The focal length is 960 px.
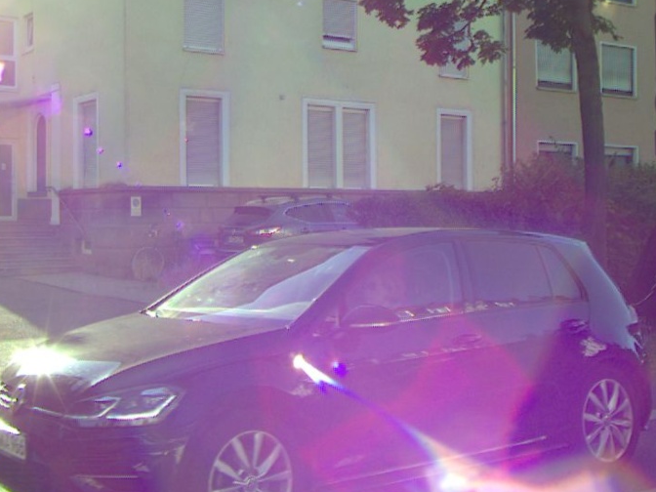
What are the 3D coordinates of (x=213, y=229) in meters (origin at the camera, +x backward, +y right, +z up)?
(-18.66, -2.28, 0.30)

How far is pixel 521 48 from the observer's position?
28.4 meters

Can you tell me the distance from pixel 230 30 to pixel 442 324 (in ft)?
58.2

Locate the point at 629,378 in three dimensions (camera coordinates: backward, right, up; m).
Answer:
(-6.43, 1.80, -0.77)

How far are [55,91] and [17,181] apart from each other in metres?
3.20

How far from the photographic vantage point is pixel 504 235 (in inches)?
657

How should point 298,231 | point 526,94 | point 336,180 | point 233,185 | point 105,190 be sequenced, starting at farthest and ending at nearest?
point 526,94 → point 336,180 → point 233,185 → point 105,190 → point 298,231

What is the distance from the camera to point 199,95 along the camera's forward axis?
847 inches

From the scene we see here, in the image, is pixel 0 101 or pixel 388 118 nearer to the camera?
pixel 0 101

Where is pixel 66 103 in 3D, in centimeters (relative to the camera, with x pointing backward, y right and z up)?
(-2194, -618, 323)

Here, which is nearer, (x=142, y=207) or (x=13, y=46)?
(x=142, y=207)

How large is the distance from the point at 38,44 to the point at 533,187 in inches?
507

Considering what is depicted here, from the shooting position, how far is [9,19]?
79.9 ft

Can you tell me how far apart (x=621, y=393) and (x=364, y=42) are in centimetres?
1919

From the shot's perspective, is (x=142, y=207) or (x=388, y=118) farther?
(x=388, y=118)

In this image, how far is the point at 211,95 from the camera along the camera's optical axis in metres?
21.8

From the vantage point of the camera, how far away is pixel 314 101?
77.8 feet

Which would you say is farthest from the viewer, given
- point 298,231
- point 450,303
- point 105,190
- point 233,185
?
point 233,185

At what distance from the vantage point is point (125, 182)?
20.2 meters

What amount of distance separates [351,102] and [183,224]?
583cm

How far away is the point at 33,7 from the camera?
23.3 metres

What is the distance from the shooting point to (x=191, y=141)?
21.5 m

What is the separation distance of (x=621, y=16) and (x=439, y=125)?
8.47m
